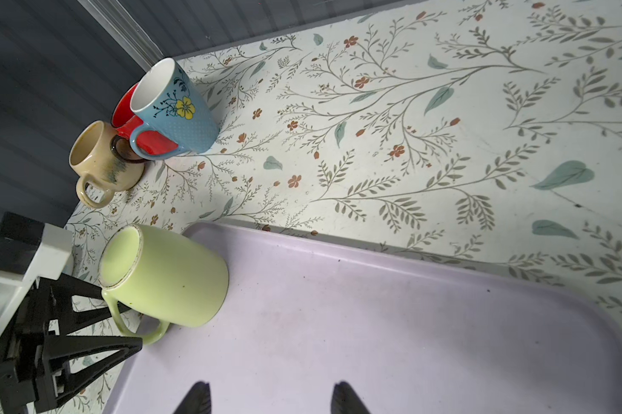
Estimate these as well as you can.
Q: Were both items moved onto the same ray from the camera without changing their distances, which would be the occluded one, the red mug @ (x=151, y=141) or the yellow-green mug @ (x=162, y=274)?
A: the red mug
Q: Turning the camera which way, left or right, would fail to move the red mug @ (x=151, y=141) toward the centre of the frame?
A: right
